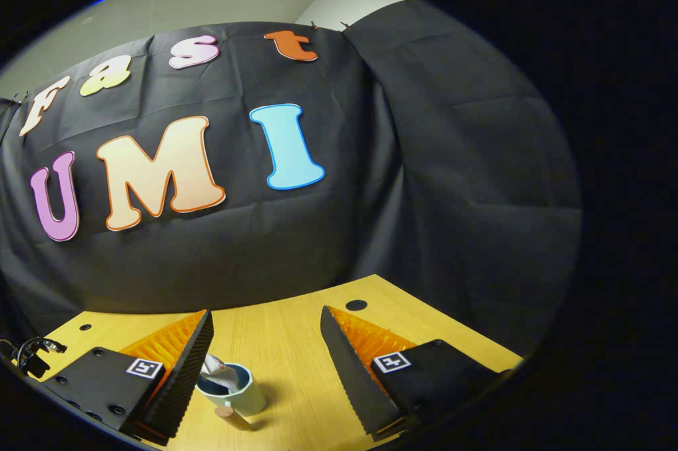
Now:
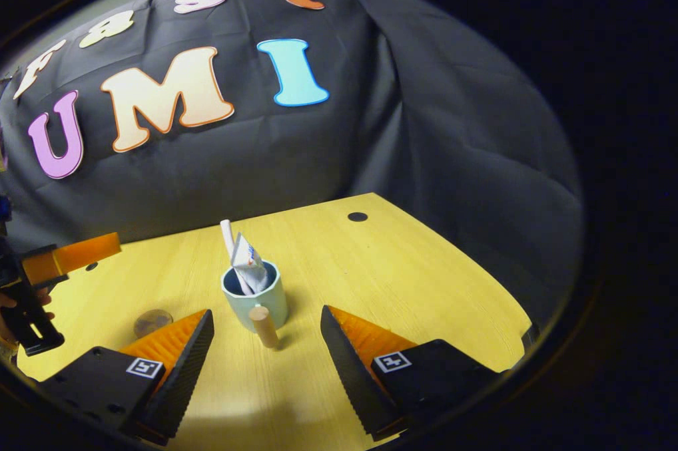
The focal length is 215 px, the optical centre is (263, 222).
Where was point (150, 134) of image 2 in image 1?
[141, 216]
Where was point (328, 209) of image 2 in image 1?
[326, 298]
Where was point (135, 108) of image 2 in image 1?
[127, 185]
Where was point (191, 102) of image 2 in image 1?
[182, 184]
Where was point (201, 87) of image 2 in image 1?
[192, 166]
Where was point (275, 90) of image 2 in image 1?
[268, 170]
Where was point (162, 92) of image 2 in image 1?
[154, 170]
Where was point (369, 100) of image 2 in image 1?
[369, 172]
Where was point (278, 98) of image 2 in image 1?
[271, 180]
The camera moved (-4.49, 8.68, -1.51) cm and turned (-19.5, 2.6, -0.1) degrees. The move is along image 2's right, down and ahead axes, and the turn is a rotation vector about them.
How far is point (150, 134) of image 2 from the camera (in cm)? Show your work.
Same point in image 1: (141, 216)
Lens distortion: too large to triangulate
Estimated depth ~ 50.6 cm
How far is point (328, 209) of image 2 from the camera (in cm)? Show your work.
Same point in image 1: (326, 298)
Lens distortion: too large to triangulate
Estimated depth ~ 62.8 cm
